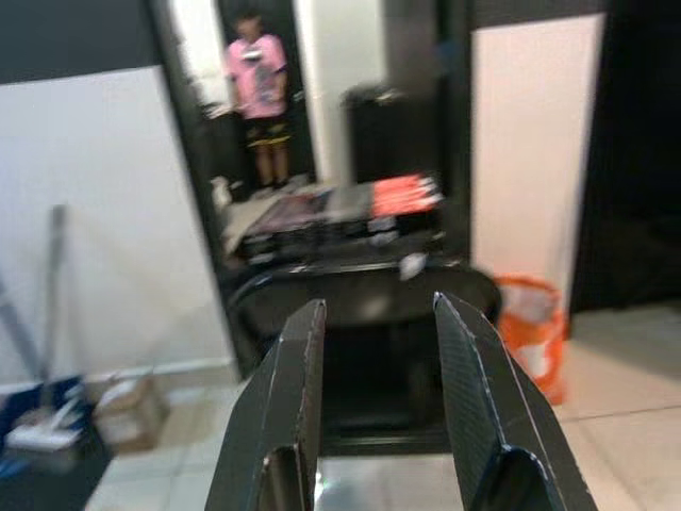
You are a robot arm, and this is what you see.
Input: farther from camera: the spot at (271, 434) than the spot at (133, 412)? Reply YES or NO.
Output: NO
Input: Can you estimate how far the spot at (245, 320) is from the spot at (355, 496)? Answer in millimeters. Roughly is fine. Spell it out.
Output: five hundred thirty-six millimetres
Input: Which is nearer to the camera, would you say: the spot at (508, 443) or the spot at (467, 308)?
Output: the spot at (508, 443)
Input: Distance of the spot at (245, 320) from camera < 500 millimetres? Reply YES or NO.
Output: NO
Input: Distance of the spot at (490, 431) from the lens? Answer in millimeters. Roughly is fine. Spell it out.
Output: sixty-seven millimetres
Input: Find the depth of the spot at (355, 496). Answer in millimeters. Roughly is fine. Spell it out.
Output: nine hundred seventy-nine millimetres
